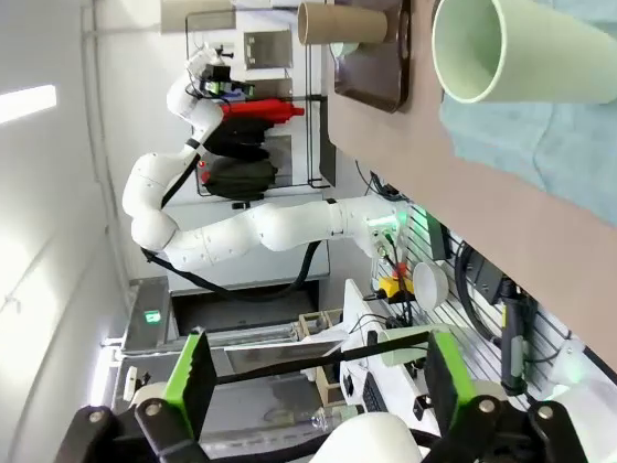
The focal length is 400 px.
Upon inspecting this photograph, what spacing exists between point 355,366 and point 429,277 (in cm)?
65.2

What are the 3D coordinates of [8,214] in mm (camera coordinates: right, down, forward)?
(-2206, -135, 2349)

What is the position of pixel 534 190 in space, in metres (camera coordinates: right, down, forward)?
(0.254, -0.047, 0.397)

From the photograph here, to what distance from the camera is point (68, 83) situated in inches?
128.93

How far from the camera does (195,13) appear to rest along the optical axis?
145.45 inches

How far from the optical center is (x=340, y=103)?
1.044m

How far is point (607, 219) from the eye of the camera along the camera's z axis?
0.974ft

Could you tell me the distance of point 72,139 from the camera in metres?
3.370

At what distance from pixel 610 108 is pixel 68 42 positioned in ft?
14.422

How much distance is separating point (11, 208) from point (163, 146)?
6.757 ft

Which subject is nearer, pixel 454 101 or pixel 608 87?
pixel 608 87

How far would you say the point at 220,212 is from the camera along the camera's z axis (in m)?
4.717

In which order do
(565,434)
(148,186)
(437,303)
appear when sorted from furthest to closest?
(148,186)
(437,303)
(565,434)

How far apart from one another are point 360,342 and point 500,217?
3.147 ft

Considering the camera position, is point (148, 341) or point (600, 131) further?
point (148, 341)

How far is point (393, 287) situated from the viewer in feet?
3.373

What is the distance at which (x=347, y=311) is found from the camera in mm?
1497

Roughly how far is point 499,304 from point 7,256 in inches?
117.89

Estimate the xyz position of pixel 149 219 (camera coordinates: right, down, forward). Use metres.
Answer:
(-0.438, -0.033, 1.042)

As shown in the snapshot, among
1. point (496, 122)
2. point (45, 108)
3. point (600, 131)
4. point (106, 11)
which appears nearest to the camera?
point (600, 131)

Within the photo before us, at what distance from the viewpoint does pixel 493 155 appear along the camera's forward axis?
0.446 metres

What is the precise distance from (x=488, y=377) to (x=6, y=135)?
3270 millimetres

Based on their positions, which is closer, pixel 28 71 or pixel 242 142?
pixel 28 71
